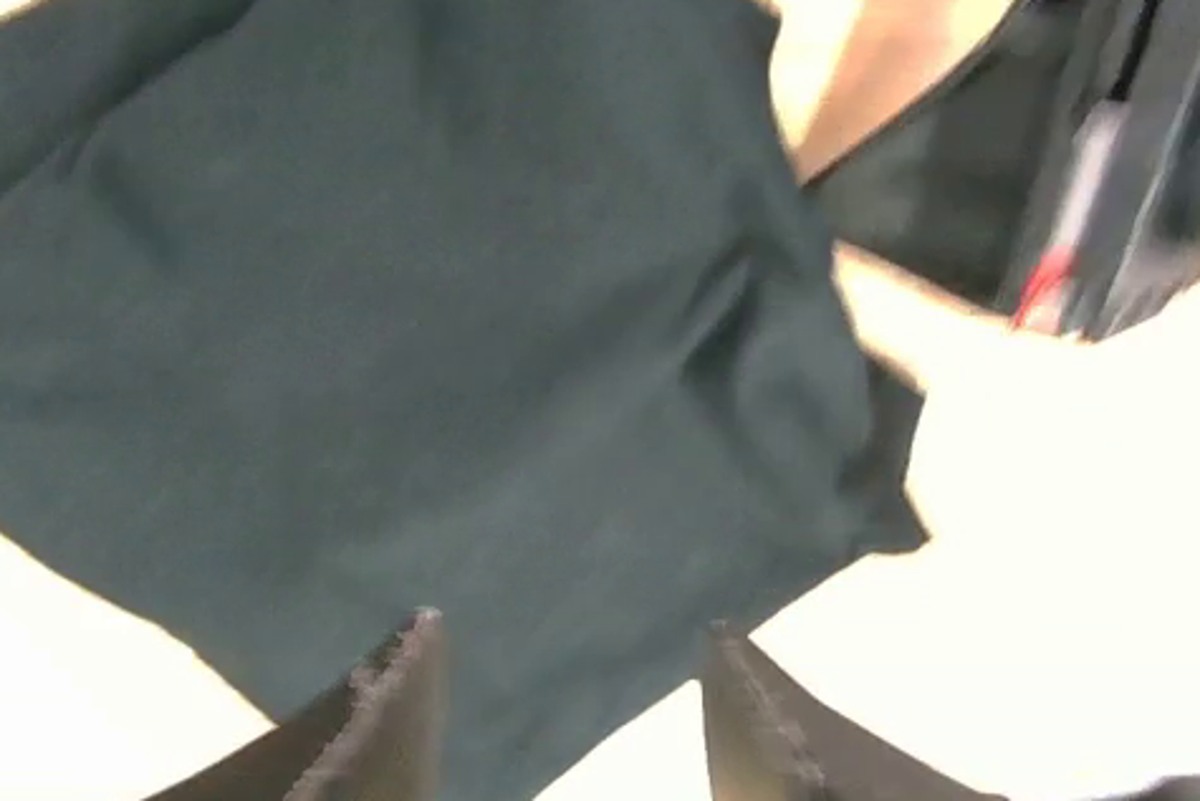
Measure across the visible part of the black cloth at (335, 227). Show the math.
Actual size ≈ 25.7 cm
Opposite edges: (33, 7), (817, 578)
Apparent size = √((817 − 33)² + (578 − 7)²) = 970 px
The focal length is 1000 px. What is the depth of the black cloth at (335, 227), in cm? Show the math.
Distance from the camera = focal length × actual size ÷ apparent size = 1000 × 25.7 ÷ 970 = 26.5 cm
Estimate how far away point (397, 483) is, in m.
0.27
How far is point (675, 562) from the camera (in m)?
0.31
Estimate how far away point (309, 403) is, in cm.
25.5
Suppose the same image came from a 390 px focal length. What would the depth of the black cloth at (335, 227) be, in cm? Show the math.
Distance from the camera = focal length × actual size ÷ apparent size = 390 × 25.7 ÷ 970 = 10.3 cm
